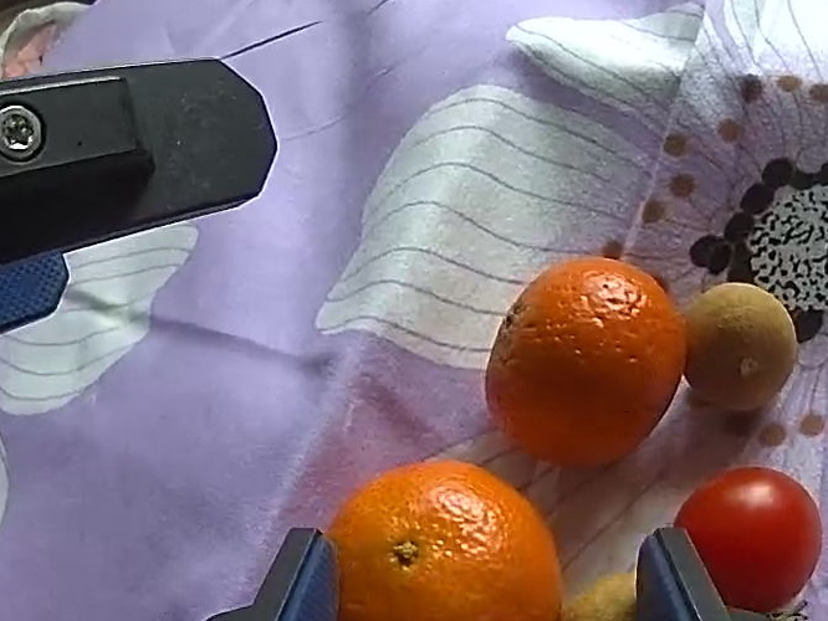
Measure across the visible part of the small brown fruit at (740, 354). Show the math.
Actual size ≈ 2.6 cm
Edge pixels: (739, 283), (742, 410)
Size in the image = √((742 − 739)² + (410 − 283)²) = 127 px
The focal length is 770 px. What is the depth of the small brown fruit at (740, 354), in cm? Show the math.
Distance from the camera = focal length × actual size / size in the image = 770 × 2.6 / 127 = 15.8 cm
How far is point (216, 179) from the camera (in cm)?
8.3
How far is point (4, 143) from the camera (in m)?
0.05
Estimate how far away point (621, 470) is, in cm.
16.3
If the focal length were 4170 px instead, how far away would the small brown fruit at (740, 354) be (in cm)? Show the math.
Distance from the camera = focal length × actual size / size in the image = 4170 × 2.6 / 127 = 85.4 cm
